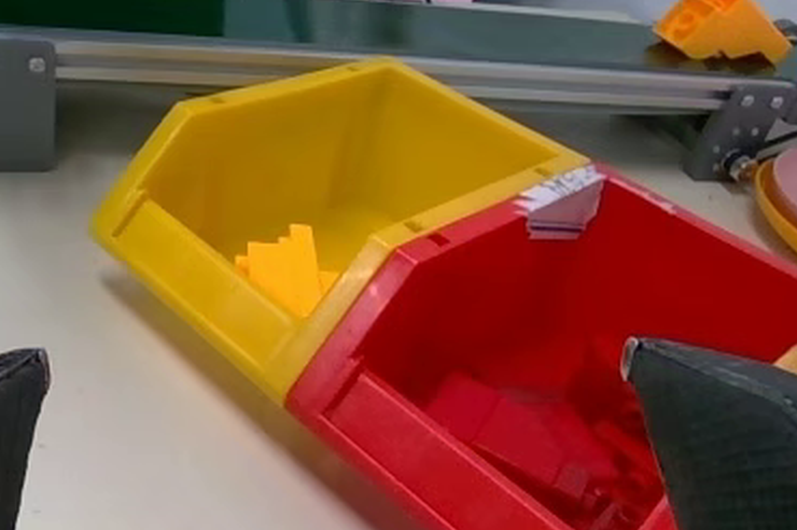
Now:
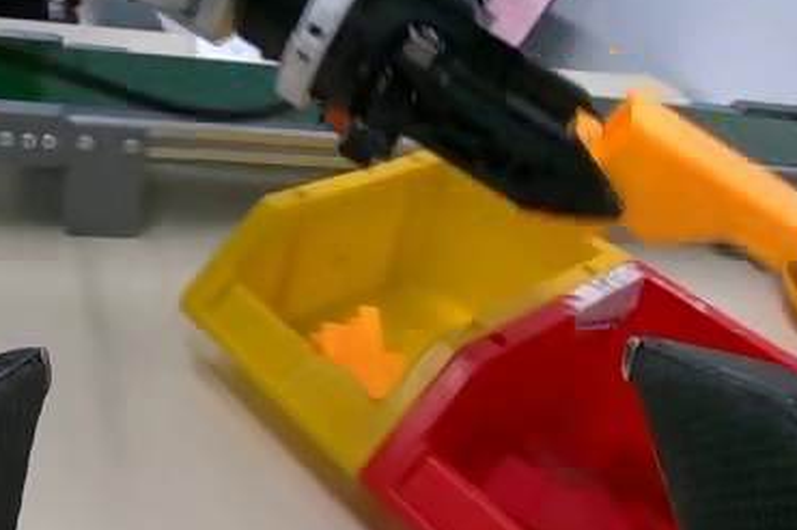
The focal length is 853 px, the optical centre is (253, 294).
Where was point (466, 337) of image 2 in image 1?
[401, 238]
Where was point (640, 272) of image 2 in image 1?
[600, 174]
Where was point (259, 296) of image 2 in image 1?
[179, 219]
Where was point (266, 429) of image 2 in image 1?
[188, 363]
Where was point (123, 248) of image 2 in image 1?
[36, 182]
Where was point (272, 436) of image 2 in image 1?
[195, 370]
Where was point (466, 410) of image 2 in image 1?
[405, 322]
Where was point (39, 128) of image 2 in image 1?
out of view
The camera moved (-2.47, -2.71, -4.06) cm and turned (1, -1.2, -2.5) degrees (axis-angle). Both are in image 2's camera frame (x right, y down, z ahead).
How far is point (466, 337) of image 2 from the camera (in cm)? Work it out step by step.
Same point in image 1: (401, 238)
Lens distortion: small
With the camera's turn undone = (401, 238) rotated by (-1, 1.2, 2.5) degrees = (421, 260)
Parallax in y = 260 - 337 = -77 px
Pixels from centre = 260 - 294 = -34 px
Depth = (focal length * move down - pixels from centre * move ahead) / parallax = (853 * (-2.71) - (-34) * (-4.06)) / (-77) = (-2311.63 - 138.04) / (-77) = -2449.67 / (-77) = 31.8 cm
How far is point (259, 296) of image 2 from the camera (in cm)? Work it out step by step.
Same point in image 1: (179, 219)
Lens distortion: small
With the camera's turn undone = (179, 219) rotated by (-1, 1.2, 2.5) degrees = (200, 231)
Parallax in y = 231 - 296 = -65 px
Pixels from centre = 231 - 294 = -63 px
Depth = (focal length * move down - pixels from centre * move ahead) / parallax = (853 * (-2.71) - (-63) * (-4.06)) / (-65) = (-2311.63 - 255.78) / (-65) = -2567.41 / (-65) = 39.5 cm
